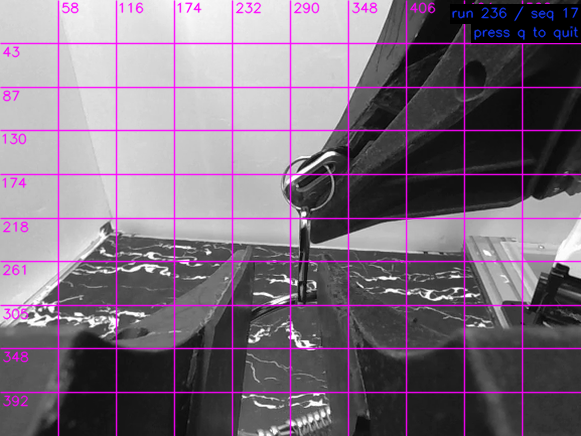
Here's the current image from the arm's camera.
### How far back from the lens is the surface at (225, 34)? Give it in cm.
64.1 cm

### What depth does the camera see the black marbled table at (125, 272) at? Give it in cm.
70.0 cm

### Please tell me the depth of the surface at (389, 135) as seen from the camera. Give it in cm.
11.7 cm

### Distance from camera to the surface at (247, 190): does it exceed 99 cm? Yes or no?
no

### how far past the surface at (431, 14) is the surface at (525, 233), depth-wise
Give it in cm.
64.0 cm

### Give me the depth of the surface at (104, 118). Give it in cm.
75.8 cm

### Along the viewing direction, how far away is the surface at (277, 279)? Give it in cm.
67.2 cm

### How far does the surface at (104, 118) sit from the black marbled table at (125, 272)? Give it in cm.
30.4 cm

